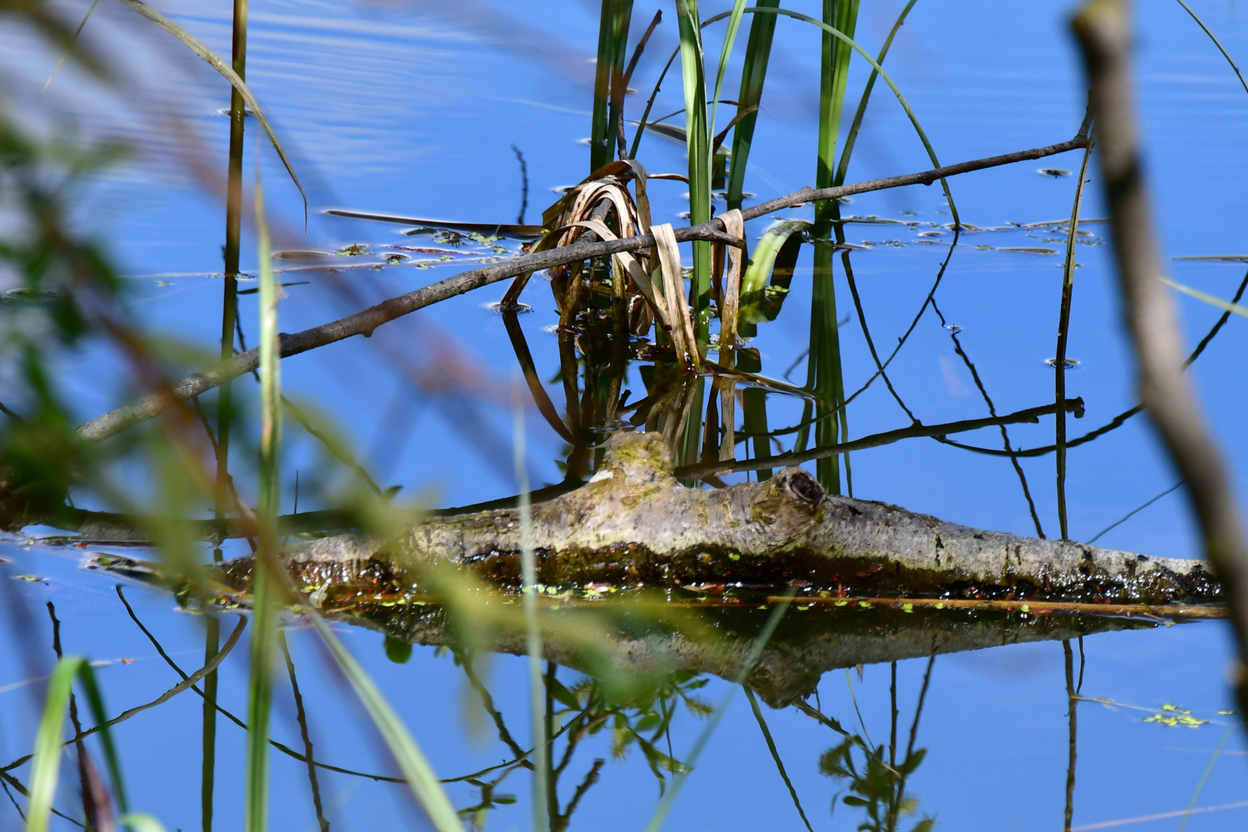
camera to the mossy log distance pls -> 1.80 meters.
Can you tell how far pixel (833, 514) is from the camera? -> 1.79 meters.
From the camera, how far is pixel (667, 640)? -> 1.71 meters.
quick q: pixel (1126, 613) under 3 meters from the cam? -> Yes.
From this vantage point, how far off is pixel (675, 675)? -> 1.64 meters.
